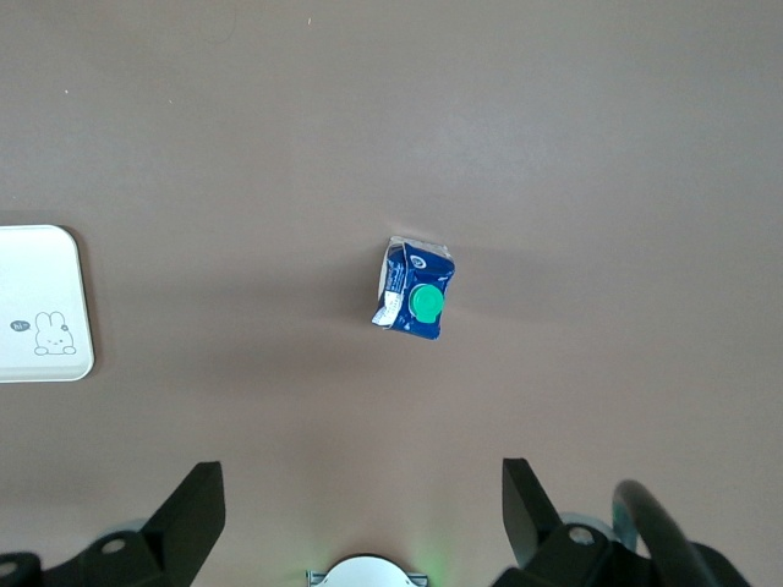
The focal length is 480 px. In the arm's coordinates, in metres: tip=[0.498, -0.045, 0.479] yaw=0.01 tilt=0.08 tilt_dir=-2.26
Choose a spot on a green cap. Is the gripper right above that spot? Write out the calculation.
Green cap: pixel (425, 305)
Where the gripper would land: (395, 305)
Offset right in the picture ≈ 0.027 m
Offset up in the picture ≈ 0.001 m
Picture right, in the arm's axes = (cos(yaw), sin(yaw)) = (cos(0.01), sin(0.01)) = (1.000, 0.010)
Picture up, in the arm's axes = (-sin(yaw), cos(yaw)) = (-0.010, 1.000)
Move = offset right * picture right + offset up * picture up = 0.027 * (1.000, 0.010) + 0.001 * (-0.010, 1.000) = (0.027, 0.001) m
New position = tip + move = (0.498, -0.045) + (0.027, 0.001) = (0.525, -0.044) m
Distance to move = sqrt(0.027^2 + 0.001^2) = 0.027 m
Lined up (within 0.02 m)? 0.027 >= 0.02, so no
